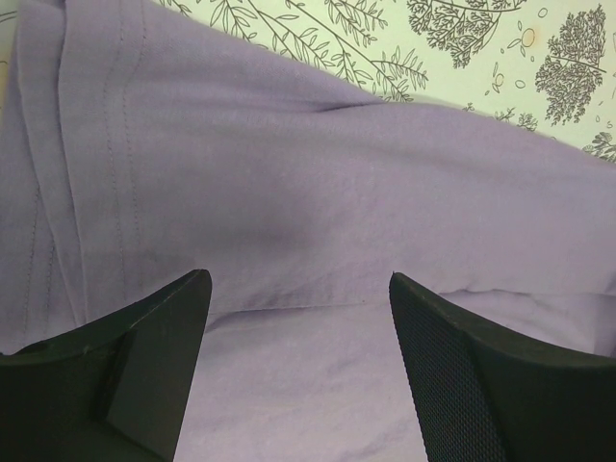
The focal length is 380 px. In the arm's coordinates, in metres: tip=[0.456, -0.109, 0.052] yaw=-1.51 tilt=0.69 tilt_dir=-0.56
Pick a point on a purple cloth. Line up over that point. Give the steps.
Purple cloth: pixel (169, 148)
Going straight down, the gripper lands at: (268, 252)
Error right in the image: about -0.038 m
Error up in the image: about 0.049 m
Image right, in the arm's axes = (cos(yaw), sin(yaw)) = (cos(-1.51), sin(-1.51)) = (0.061, -0.998)
Image up, in the arm's axes = (-sin(yaw), cos(yaw)) = (0.998, 0.061)
Move = error right * image right + error up * image up = -0.038 * (0.061, -0.998) + 0.049 * (0.998, 0.061) = (0.047, 0.041) m
Target = tip + move = (0.456, -0.109) + (0.047, 0.041) = (0.503, -0.068) m
Length of the move = sqrt(0.047^2 + 0.041^2) = 0.062 m
Lined up before the move (within 0.02 m)? 0.062 >= 0.02, so no
